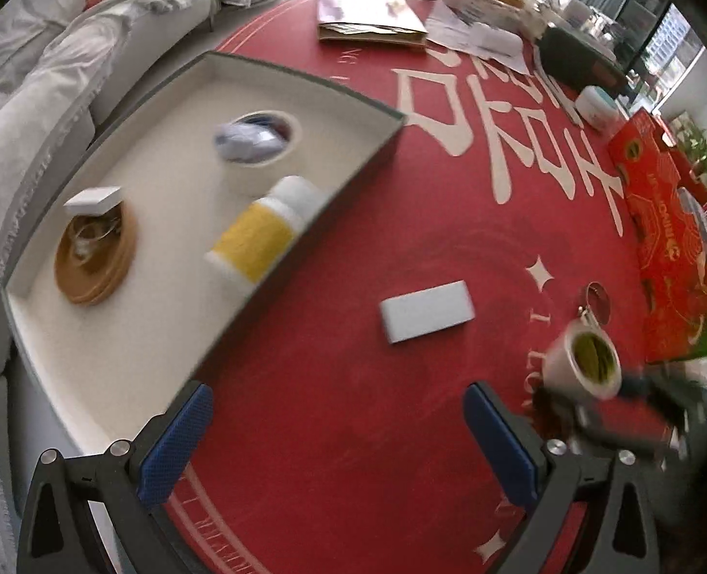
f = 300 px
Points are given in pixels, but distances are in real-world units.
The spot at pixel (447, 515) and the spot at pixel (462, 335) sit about 11 cm from each other.
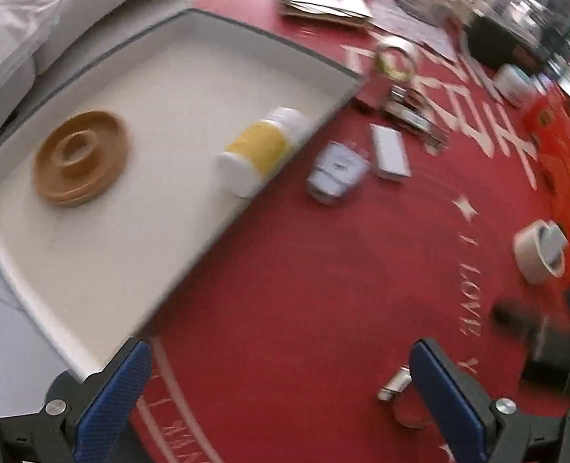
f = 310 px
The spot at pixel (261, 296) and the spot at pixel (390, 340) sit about 8 cm from each other.
